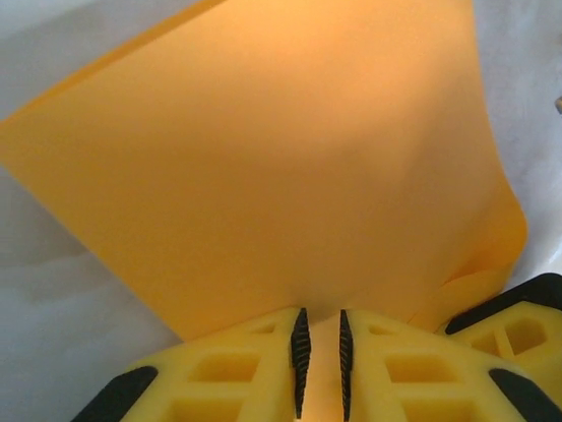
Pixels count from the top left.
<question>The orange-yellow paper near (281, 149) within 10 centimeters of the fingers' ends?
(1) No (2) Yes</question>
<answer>2</answer>
